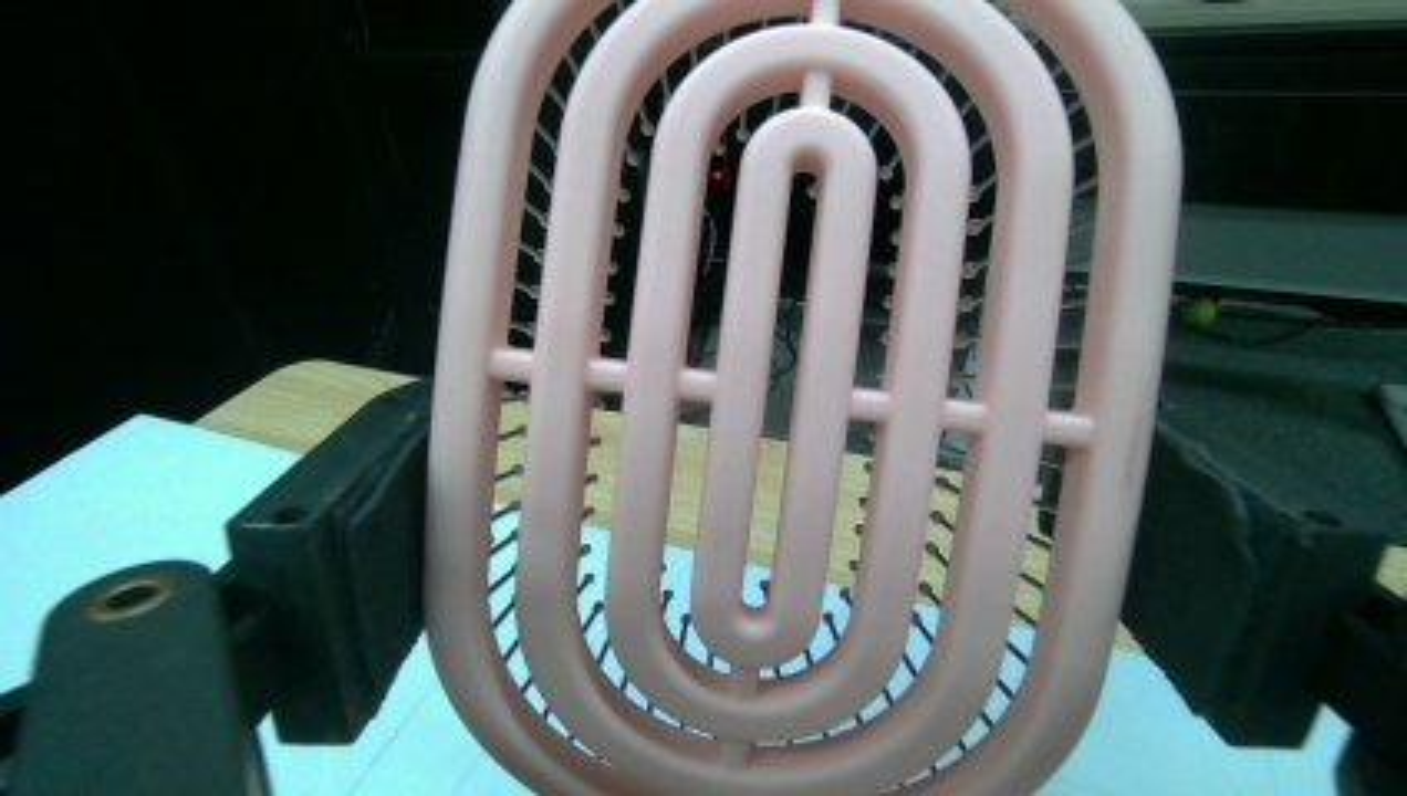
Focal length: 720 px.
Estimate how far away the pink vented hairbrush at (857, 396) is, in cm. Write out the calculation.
True size ≈ 7.4 cm
Endpoints: (435, 391), (1151, 400)
Size in the image = √((1151 - 435)² + (400 - 391)²) = 716 px
Distance from the camera = focal length × true size / size in the image = 720 × 7.4 / 716 = 7.4 cm
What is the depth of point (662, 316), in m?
0.074
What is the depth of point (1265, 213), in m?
1.273
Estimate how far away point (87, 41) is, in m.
0.904
